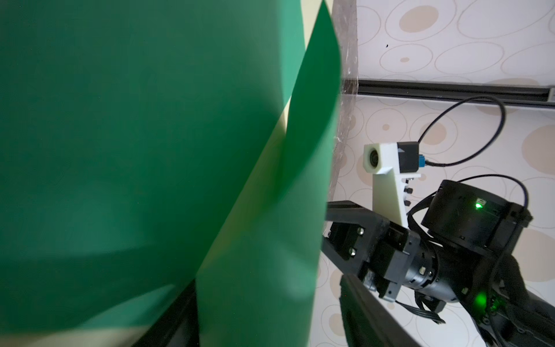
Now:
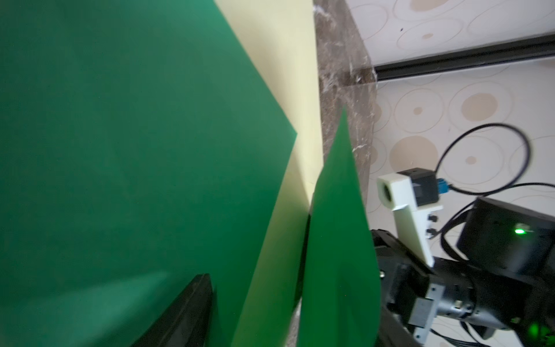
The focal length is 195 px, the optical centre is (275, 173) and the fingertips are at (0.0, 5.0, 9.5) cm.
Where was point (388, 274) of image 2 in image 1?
[367, 231]
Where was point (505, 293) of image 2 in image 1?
[459, 265]
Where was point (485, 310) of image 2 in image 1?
[443, 279]
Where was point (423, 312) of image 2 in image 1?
[398, 267]
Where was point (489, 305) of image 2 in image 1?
[446, 275]
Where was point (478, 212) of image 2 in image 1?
[445, 190]
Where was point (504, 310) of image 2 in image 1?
[457, 280]
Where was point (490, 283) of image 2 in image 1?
[448, 255]
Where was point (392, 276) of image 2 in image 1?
[371, 233]
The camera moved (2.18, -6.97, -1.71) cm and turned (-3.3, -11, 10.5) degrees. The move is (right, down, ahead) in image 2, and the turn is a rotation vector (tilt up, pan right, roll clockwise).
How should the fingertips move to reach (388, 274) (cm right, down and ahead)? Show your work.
In image 1: (367, 231)
Lens distortion: small
With the camera's turn undone = (367, 231) rotated by (3.3, 11, -10.5) degrees = (426, 202)
Parallax in y = 202 − 274 = -72 px
Pixels from centre = 202 − 173 = 29 px
Depth = (focal length × move down − pixels from centre × move ahead) / parallax = (195 × (-6.97) − 29 × (-1.71)) / (-72) = (-1359.15 − (-49.59)) / (-72) = -1309.56 / (-72) = 18.2 cm
Right of the camera ≈ 10.6 cm
Down from the camera ≈ 8.9 cm
From the fingertips = (right, down, depth) − fingertips = (10.6, 8.9, 18.2) − (0.0, 5.0, 9.5) = (10.6, 3.9, 8.7) cm
Between the fingers? no
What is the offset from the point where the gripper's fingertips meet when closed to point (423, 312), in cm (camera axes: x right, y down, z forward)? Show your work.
In image 1: (398, 267)
Lens distortion: small
With the camera's turn undone = (398, 267) rotated by (3.3, 11, -10.5) degrees = (472, 237)
Parallax in y = 237 − 312 = -75 px
Pixels from centre = 237 − 173 = 64 px
Depth = (focal length × move down − pixels from centre × move ahead) / parallax = (195 × (-6.97) − 64 × (-1.71)) / (-75) = (-1359.15 − (-109.44)) / (-75) = -1249.71 / (-75) = 16.7 cm
Right of the camera ≈ 12.8 cm
Down from the camera ≈ 11.3 cm
From the fingertips = (right, down, depth) − fingertips = (12.8, 11.3, 16.7) − (0.0, 5.0, 9.5) = (12.8, 6.3, 7.2) cm
Between the fingers? no
